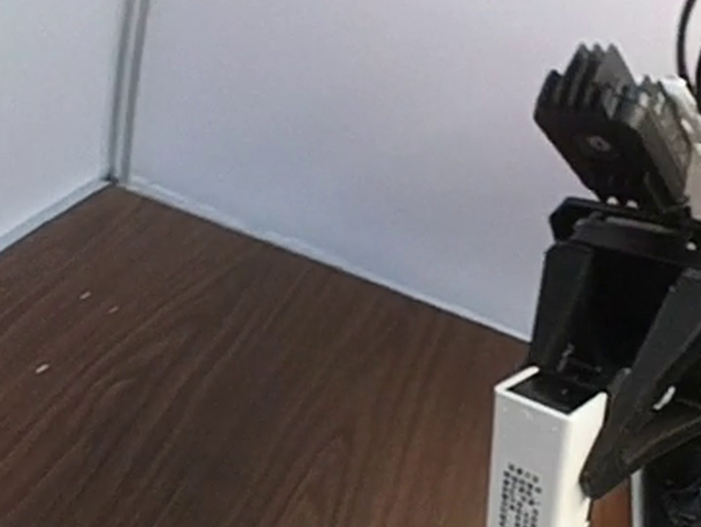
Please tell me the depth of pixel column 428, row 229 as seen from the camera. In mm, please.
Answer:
771 millimetres
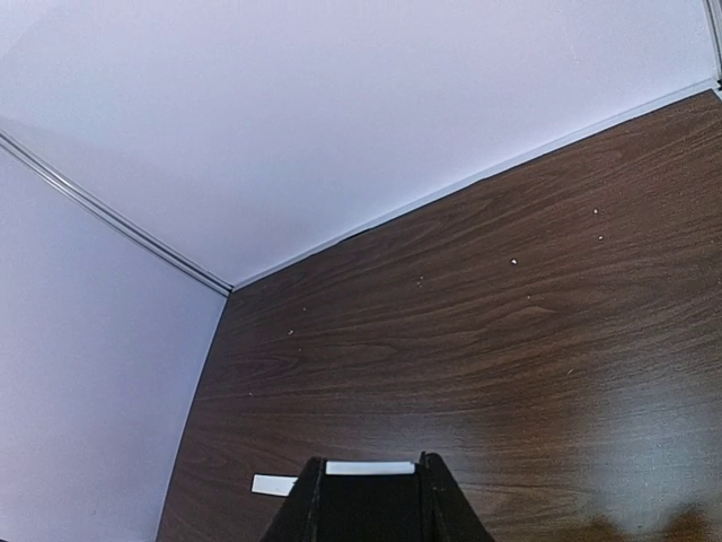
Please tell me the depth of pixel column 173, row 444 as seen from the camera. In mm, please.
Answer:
789 millimetres
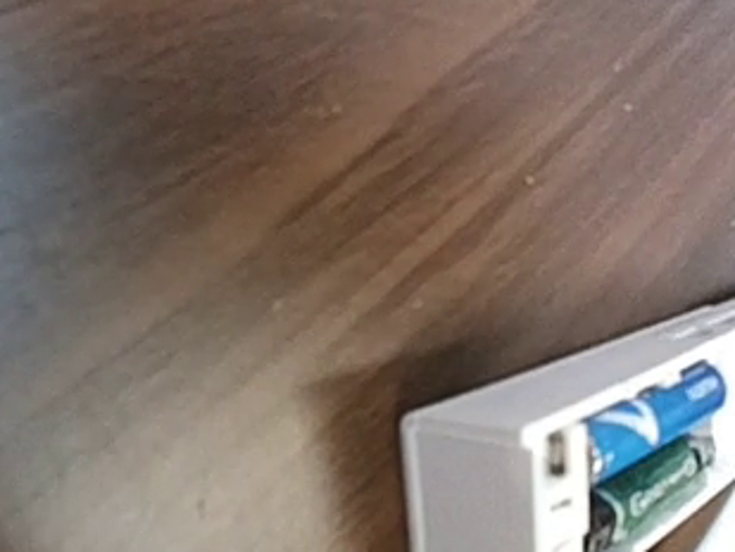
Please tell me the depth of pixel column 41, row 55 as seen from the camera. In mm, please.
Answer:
76 millimetres
